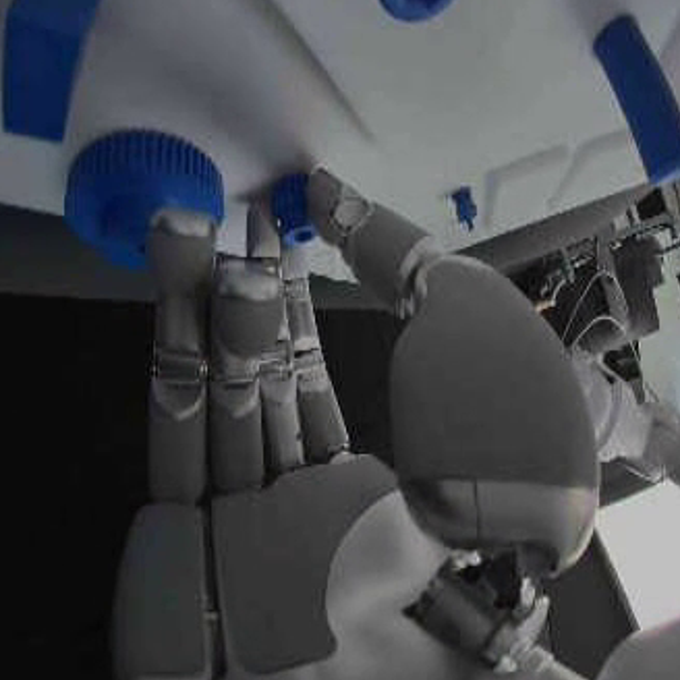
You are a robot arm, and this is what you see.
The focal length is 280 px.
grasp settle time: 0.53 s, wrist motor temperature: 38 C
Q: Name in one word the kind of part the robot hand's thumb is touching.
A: Gear
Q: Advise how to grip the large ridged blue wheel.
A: Grip it by opposite sides of its rim, without squeezing hard on the teeth.
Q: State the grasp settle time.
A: The grasp settle time is 0.53 s.
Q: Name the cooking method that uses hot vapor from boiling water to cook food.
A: Steaming
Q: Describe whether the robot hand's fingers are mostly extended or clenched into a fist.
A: The fingers are mostly extended rather than clenched into a fist.
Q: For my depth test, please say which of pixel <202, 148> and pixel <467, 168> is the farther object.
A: Pixel <467, 168>
